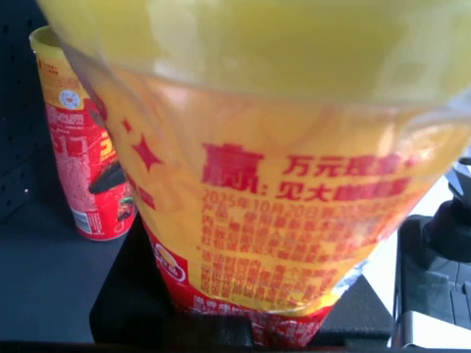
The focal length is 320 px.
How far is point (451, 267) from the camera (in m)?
0.453
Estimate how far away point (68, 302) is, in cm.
26.1
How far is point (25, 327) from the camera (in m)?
0.240
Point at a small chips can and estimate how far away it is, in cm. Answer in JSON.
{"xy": [83, 168], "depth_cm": 25.0}
